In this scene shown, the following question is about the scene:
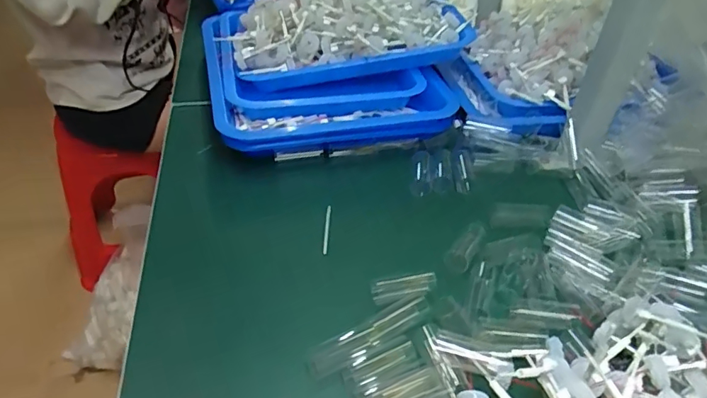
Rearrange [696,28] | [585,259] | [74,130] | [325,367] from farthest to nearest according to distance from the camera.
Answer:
[74,130], [696,28], [585,259], [325,367]

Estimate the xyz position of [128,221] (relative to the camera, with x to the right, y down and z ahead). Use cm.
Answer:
(-42.7, 4.2, 95.7)

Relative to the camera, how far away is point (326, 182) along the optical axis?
1.644 ft

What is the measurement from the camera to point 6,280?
62.85 inches

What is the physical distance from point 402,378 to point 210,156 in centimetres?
31.0

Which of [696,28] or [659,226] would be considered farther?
[696,28]

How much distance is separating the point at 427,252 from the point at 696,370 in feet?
0.648

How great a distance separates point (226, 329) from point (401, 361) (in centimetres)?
12.6

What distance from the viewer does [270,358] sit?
349 millimetres

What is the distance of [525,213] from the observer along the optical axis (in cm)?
46.9

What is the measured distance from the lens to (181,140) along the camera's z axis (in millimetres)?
532

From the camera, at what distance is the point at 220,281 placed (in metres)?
0.384

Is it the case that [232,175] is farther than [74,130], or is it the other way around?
[74,130]

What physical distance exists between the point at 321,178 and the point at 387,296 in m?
0.164

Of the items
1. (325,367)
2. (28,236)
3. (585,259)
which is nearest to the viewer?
(325,367)

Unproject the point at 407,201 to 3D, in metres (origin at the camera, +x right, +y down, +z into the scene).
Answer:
(0.051, 0.002, 0.472)

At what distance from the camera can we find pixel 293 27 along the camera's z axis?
61.3 centimetres

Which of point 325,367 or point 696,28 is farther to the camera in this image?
point 696,28

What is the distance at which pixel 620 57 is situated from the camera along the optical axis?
47.4cm

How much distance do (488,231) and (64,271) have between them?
4.879ft

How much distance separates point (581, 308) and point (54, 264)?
157.6 cm

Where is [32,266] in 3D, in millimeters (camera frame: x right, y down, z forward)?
(-992, 209, 1558)

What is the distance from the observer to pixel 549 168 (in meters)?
0.551
